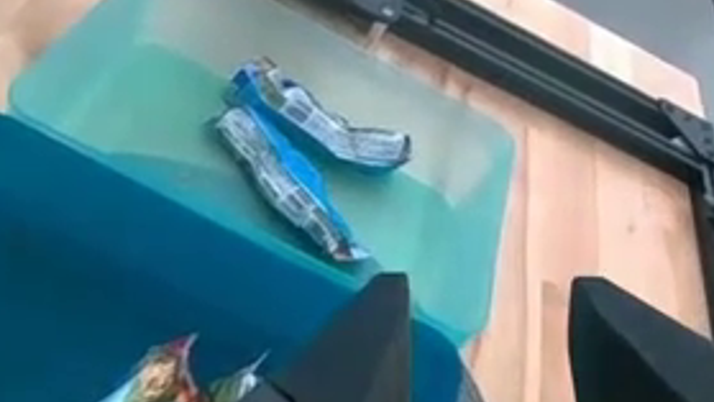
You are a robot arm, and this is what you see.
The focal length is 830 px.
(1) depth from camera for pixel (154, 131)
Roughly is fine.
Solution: It's roughly 505 mm from the lens.
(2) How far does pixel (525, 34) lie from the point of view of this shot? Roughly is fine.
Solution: Maybe 727 mm.
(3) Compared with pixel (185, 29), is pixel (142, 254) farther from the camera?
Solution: Nope.
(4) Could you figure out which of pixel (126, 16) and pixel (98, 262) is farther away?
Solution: Pixel (126, 16) is further.
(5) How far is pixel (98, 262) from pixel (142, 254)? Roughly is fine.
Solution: Estimated: 25 mm.
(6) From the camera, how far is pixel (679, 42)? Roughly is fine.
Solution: Estimated at 3057 mm.
